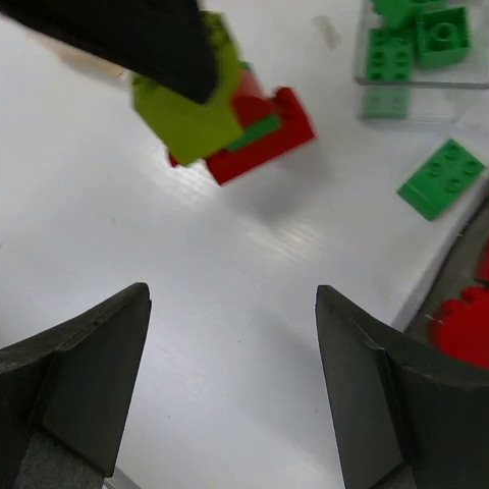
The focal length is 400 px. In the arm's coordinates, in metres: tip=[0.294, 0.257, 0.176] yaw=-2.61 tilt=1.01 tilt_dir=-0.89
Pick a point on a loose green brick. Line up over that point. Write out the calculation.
Loose green brick: pixel (441, 178)
Spot straight below the gripper: (288, 291)
Error right in the image ≈ 0.108 m
Error up in the image ≈ 0.075 m
Image right, in the arm's axes = (cos(yaw), sin(yaw)) = (cos(-2.61), sin(-2.61)) = (-0.862, -0.507)
Image up, in the arm's axes = (-sin(yaw), cos(yaw)) = (0.507, -0.862)
Move = error right × image right + error up × image up = 0.108 × (-0.862, -0.507) + 0.075 × (0.507, -0.862) = (-0.055, -0.119) m
Target = tip + move = (0.294, 0.257) + (-0.055, -0.119) = (0.239, 0.138) m
Length of the move = √((-0.055)² + (-0.119)²) = 0.131 m
Lined up to begin with (within 0.02 m)? 0.131 ≥ 0.02, so no
